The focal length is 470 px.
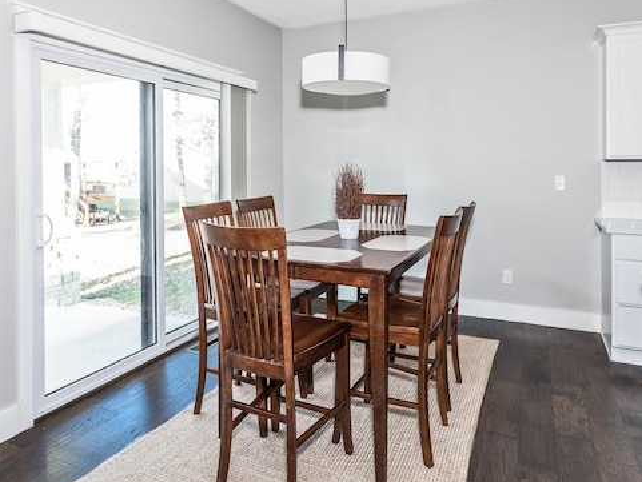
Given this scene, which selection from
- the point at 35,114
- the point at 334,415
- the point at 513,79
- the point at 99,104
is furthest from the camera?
the point at 513,79

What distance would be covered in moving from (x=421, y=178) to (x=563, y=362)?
6.29 feet

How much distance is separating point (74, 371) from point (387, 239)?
199 centimetres

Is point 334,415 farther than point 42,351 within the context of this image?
No

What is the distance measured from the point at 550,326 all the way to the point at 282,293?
2911mm

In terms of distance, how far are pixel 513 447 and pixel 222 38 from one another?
353 cm

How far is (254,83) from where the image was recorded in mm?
4129

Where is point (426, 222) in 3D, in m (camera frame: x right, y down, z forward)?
(0.95, -0.17, 4.17)

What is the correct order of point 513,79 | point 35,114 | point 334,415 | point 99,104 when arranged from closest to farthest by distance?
point 334,415 < point 35,114 < point 99,104 < point 513,79

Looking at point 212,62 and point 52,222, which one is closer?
point 52,222

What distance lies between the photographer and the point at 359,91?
2935 mm

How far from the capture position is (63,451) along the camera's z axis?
7.44 ft

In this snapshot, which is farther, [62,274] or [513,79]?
[513,79]

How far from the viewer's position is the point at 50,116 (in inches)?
105

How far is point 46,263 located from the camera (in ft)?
8.88

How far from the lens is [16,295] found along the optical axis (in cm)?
247

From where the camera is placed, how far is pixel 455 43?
3.91 m

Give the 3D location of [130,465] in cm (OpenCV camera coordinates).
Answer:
(-81, 97, 211)

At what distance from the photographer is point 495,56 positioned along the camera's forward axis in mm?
3770

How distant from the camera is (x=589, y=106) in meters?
3.48

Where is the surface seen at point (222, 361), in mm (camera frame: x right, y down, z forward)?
(-390, 481, 1929)

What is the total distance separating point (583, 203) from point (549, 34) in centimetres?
136

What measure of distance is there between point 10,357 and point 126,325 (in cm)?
87
